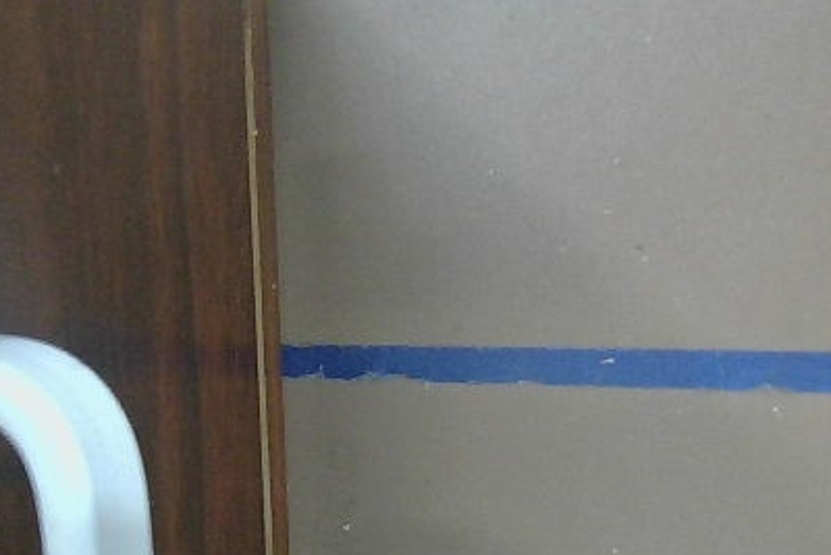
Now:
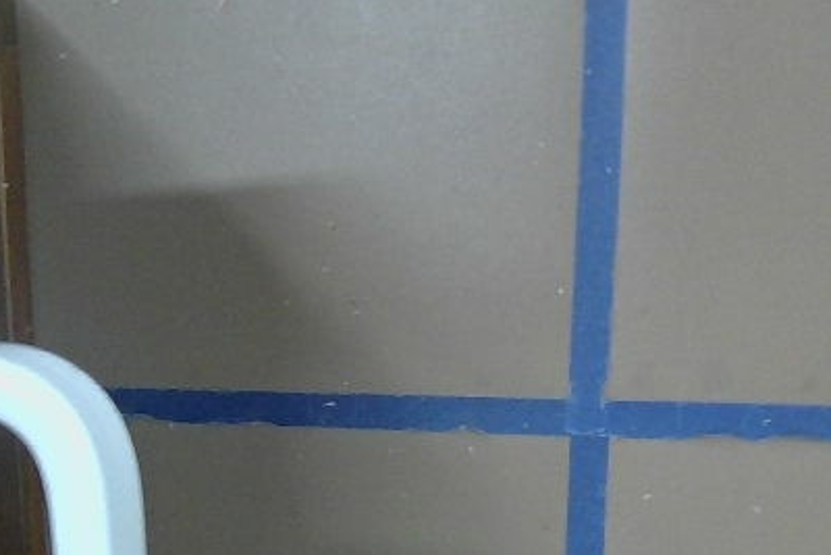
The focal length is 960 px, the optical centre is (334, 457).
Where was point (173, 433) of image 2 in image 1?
[427, 394]
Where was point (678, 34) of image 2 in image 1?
out of view
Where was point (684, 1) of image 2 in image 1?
out of view
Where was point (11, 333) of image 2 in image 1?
[262, 290]
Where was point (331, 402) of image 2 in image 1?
[610, 358]
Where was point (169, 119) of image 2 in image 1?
[433, 52]
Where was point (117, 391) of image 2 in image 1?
[365, 350]
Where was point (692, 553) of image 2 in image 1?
out of view
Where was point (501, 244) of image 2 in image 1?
[822, 177]
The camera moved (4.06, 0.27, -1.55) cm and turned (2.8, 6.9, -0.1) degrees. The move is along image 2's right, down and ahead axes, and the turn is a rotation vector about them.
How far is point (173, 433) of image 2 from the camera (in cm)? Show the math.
In image 1: (427, 394)
Lens distortion: small
Without the rotation = (427, 394) rotated by (-2.8, -6.9, 0.1) degrees = (311, 441)
Disparity in x = 311 - 173 = 138 px
Pixels from centre = 311 - 334 = -23 px
Depth = (focal length * move right - pixels from centre * move ahead) / disparity = (960 * 4.06 - (-23) * (-1.55)) / 138 = (3897.6 - 35.65) / 138 = 3861.95 / 138 = 28.0 cm
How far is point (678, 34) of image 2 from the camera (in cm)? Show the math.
In image 1: out of view, so can't triangulate
Depth by eye: about 23.0 cm
